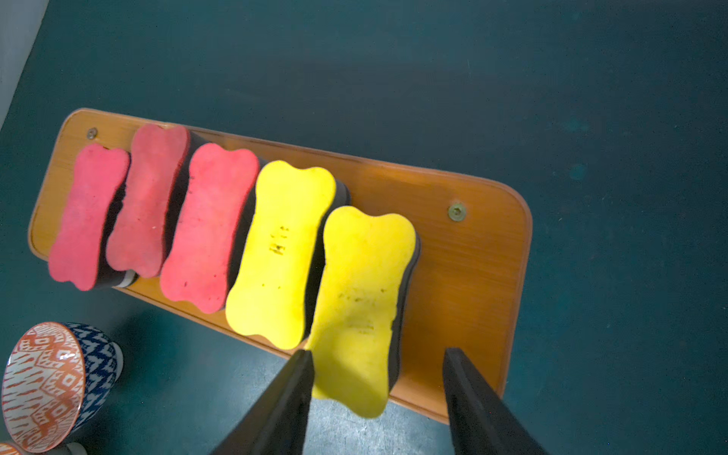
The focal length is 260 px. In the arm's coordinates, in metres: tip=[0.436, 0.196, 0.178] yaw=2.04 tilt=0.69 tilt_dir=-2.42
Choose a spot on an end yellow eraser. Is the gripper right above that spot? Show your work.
End yellow eraser: pixel (363, 300)
Going straight down, the gripper lands at: (382, 371)
Error right in the picture ~ -0.007 m
Error up in the picture ~ 0.024 m
Picture right, in the arm's axes = (cos(yaw), sin(yaw)) = (cos(2.04), sin(2.04)) = (-0.452, 0.892)
Picture up, in the arm's axes = (-sin(yaw), cos(yaw)) = (-0.892, -0.452)
Move = error right * picture right + error up * picture up = -0.007 * (-0.452, 0.892) + 0.024 * (-0.892, -0.452) = (-0.018, -0.017) m
Target = tip + move = (0.436, 0.196) + (-0.018, -0.017) = (0.418, 0.179) m
Length of the move = sqrt((-0.018)**2 + (-0.017)**2) = 0.025 m
Lined up (within 0.02 m)? 0.025 >= 0.02, so no
